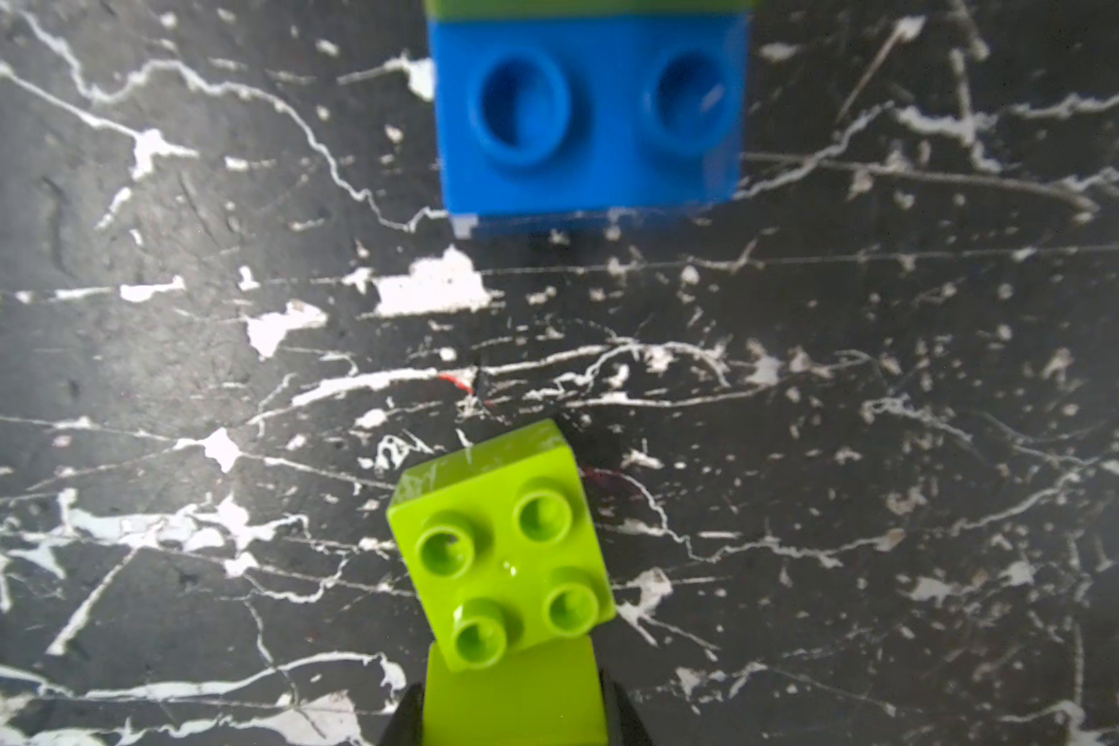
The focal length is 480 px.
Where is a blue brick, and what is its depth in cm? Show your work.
Position in the image: (585, 111)
Endpoints: (437, 120), (741, 112)
Apparent span = sqrt((741 - 437)**2 + (120 - 112)**2) = 304 px
Physical span ~ 2.9 cm
Depth = focal length * physical span / apparent span = 480 * 2.9 / 304 = 4.6 cm
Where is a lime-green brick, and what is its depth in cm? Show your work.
Position in the image: (490, 519)
Endpoints: (413, 581), (591, 517)
Apparent span = sqrt((591 - 413)**2 + (581 - 517)**2) = 189 px
Physical span ~ 3.0 cm
Depth = focal length * physical span / apparent span = 480 * 3.0 / 189 = 7.6 cm
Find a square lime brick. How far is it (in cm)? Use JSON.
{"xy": [513, 739], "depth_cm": 7.5}
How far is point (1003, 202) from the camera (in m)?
0.09
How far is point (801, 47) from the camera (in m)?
0.08
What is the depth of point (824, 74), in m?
0.09
